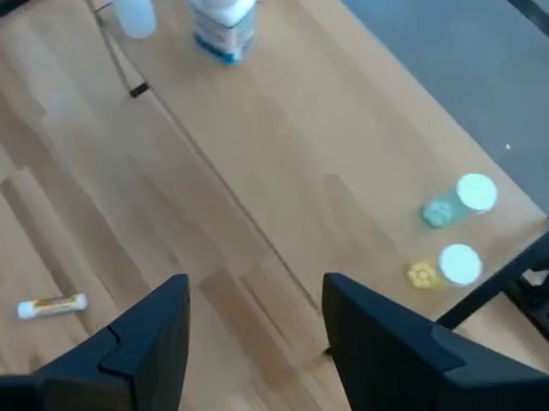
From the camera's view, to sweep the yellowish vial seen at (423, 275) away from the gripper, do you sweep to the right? yes
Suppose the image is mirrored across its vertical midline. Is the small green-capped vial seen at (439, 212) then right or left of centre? left
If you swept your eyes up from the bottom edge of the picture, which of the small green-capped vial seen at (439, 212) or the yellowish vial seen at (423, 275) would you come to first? the yellowish vial
